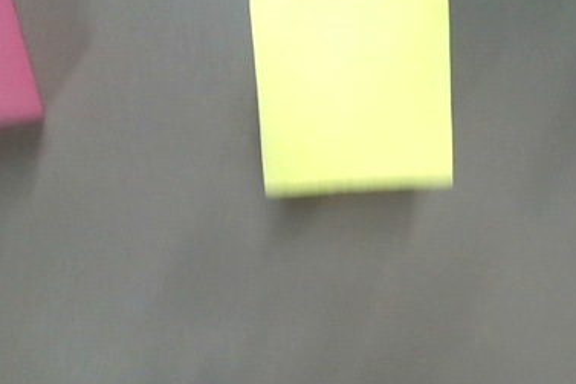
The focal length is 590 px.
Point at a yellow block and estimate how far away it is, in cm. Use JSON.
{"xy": [352, 51], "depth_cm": 17.9}
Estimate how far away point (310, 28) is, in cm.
17.7
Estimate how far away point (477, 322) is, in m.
0.260
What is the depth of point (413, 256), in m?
0.253
